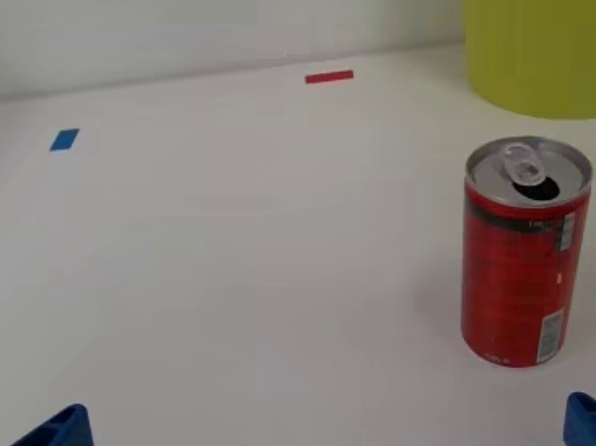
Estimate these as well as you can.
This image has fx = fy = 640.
Input: Estimate the actual length of the can. Measure in mm. A rough figure will do.
Output: close to 109 mm
Input: How wide is the can from the gripper's point of view, in mm? A rough figure will do.
Output: It's about 49 mm across.
Input: What distance is the can from the camera at, in mm? A rough figure will do.
Output: Around 266 mm.
